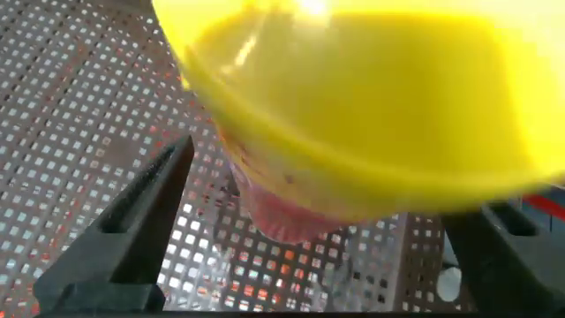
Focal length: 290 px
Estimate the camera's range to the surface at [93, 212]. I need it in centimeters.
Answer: I'd say 21.2 cm.
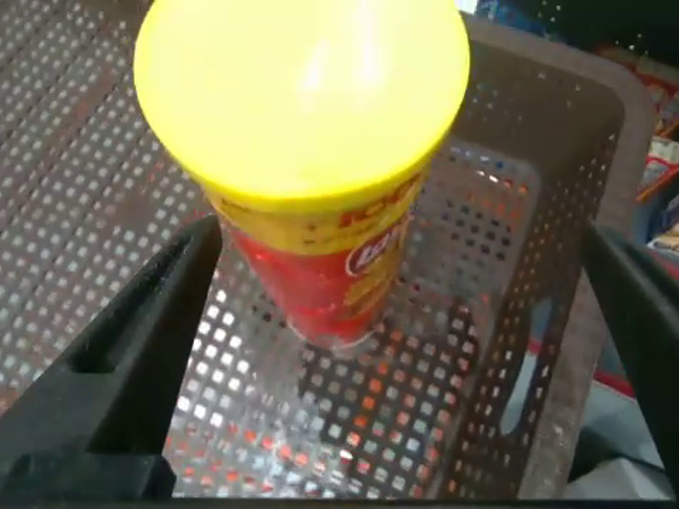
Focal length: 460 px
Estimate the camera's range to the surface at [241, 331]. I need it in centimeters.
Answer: I'd say 28.0 cm.
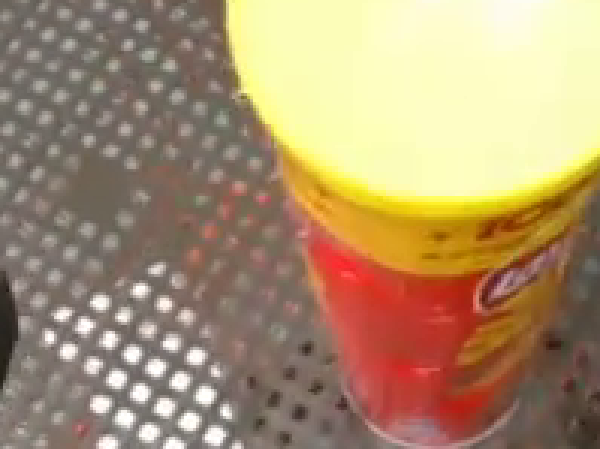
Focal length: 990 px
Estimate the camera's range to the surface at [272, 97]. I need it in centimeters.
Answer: I'd say 14.8 cm.
